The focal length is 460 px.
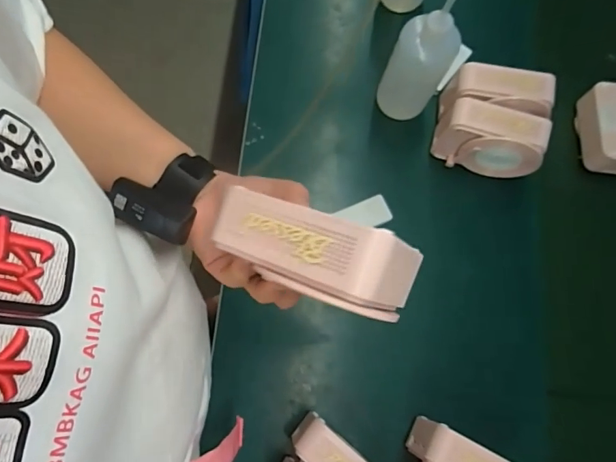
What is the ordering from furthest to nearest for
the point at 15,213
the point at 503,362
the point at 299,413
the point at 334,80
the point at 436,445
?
the point at 334,80, the point at 503,362, the point at 299,413, the point at 436,445, the point at 15,213

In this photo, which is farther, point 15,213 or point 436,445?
point 436,445

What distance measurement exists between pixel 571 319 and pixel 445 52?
16.30 inches

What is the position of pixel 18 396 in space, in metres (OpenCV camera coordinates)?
(-0.124, 0.071, 0.181)

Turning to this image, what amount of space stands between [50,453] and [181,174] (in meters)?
0.241

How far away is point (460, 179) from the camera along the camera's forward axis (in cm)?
73.3

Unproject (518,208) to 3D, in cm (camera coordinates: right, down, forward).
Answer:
(30.6, -3.2, 72.0)

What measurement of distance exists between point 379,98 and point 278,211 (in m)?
0.445

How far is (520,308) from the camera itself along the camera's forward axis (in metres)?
0.716

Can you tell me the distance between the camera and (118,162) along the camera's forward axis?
37.5 centimetres

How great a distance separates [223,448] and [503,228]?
1.695 feet

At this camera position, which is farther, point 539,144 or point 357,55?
point 357,55

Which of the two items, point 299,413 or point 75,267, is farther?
point 299,413

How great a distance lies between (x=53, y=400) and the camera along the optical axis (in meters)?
0.195

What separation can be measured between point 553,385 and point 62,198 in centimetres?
70.3

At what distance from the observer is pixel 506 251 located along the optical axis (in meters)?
0.725

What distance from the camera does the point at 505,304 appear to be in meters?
0.720

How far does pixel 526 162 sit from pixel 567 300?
21.2 centimetres

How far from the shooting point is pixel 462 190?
73.5cm

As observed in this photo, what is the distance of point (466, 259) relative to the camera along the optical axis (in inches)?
28.93

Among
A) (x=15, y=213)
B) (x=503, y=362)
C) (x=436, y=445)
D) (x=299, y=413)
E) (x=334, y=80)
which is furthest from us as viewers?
(x=334, y=80)

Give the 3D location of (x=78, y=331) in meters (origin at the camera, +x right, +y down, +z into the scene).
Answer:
(-0.108, 0.047, 0.203)

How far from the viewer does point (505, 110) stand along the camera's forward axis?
63.2 cm
